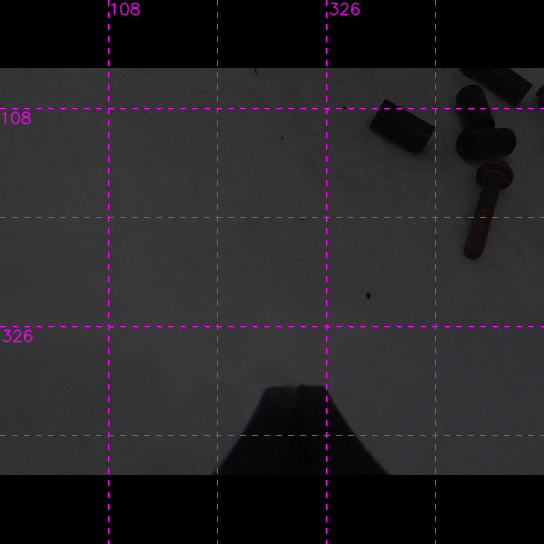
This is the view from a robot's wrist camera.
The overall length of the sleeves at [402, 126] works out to 33 mm.
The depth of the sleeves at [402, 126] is 304 mm.
